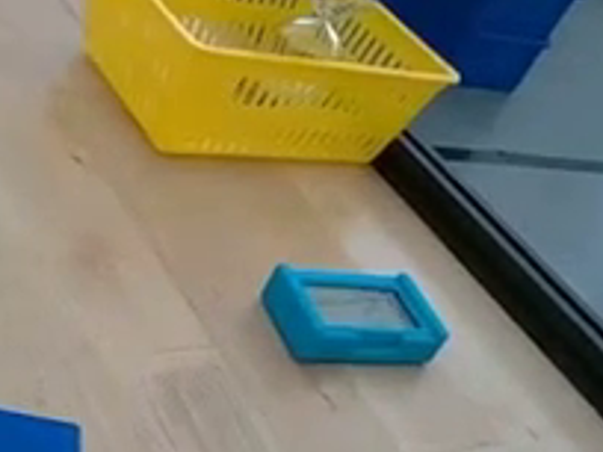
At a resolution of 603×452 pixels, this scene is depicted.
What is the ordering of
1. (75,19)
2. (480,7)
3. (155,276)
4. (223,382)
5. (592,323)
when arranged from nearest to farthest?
(223,382) → (155,276) → (592,323) → (75,19) → (480,7)

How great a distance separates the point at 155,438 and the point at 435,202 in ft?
0.739

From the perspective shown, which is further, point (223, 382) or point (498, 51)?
point (498, 51)

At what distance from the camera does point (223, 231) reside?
384mm

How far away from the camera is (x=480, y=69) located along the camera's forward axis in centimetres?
322.1

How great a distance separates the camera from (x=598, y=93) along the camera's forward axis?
3.757 metres

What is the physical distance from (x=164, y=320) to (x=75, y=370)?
4.7 cm

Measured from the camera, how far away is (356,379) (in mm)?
346

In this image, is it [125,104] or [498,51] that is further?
[498,51]

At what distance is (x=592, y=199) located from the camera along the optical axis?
9.575 ft

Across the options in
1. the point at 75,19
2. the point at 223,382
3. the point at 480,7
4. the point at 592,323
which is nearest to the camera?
the point at 223,382

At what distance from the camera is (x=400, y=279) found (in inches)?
14.97

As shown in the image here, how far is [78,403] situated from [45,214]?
3.63 inches

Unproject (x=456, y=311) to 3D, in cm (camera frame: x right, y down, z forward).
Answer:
(6.2, 3.7, 41.6)

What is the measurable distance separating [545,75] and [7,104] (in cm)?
344.1

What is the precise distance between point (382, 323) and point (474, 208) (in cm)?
12.0

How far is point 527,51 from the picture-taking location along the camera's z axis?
327.9 cm

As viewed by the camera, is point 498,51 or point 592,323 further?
point 498,51

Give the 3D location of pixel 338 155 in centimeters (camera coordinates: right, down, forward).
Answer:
(1.5, -3.2, 46.6)

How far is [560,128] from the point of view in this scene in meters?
3.275

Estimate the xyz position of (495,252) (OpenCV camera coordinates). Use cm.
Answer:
(8.1, 1.3, 44.1)

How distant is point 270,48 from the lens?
20.59 inches

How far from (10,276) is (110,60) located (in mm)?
153
